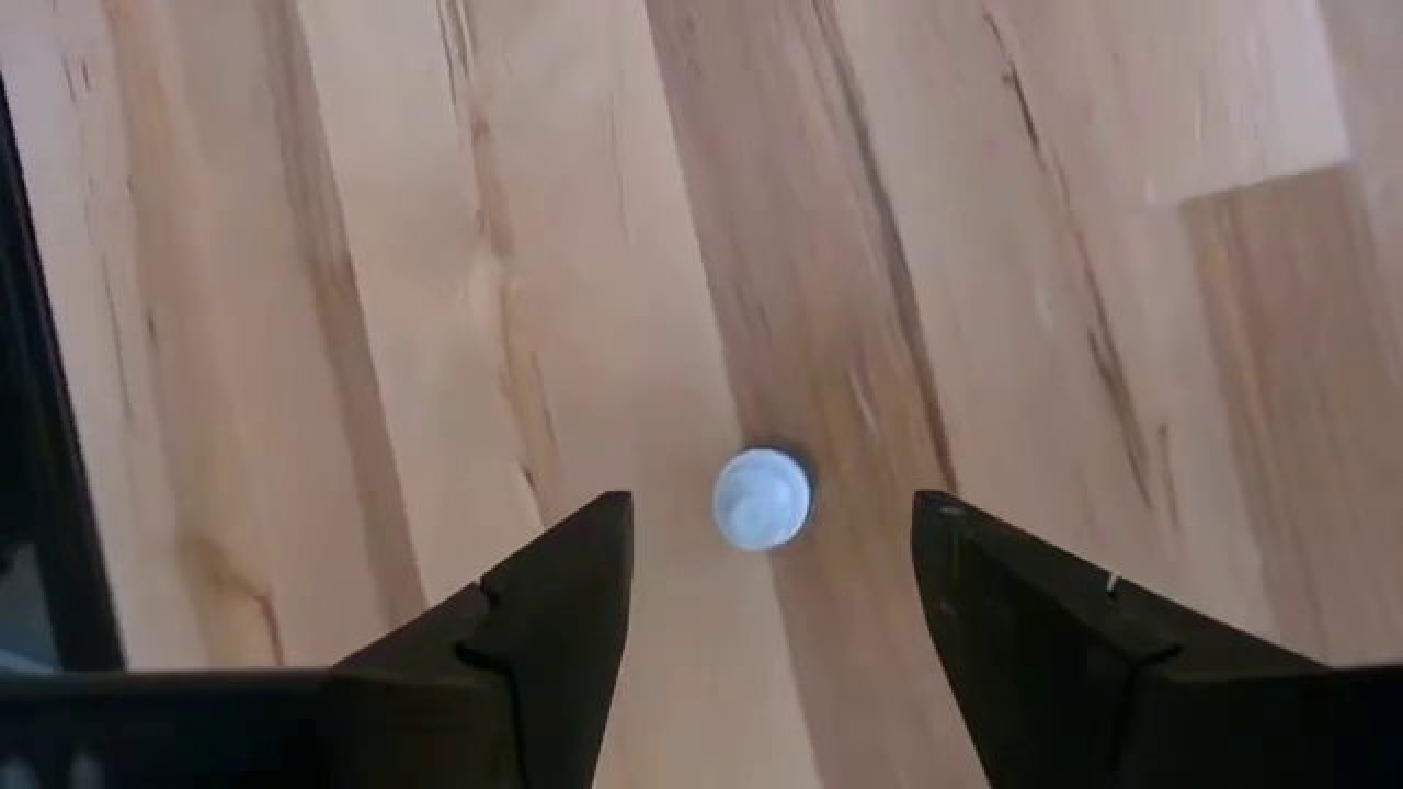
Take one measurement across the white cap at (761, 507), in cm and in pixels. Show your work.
True size ≈ 1.8 cm
Opposite edges: (761, 450), (761, 551)
Size in pixels = 551 - 450 = 101 px
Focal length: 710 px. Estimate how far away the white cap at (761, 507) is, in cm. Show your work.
Depth = focal length · true size / size in pixels = 710 · 1.8 / 101 = 12.7 cm
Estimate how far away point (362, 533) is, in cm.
17.5
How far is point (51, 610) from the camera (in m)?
0.189
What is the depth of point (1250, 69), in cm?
13.9
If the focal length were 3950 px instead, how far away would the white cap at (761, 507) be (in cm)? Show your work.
Depth = focal length · true size / size in pixels = 3950 · 1.8 / 101 = 70.4 cm
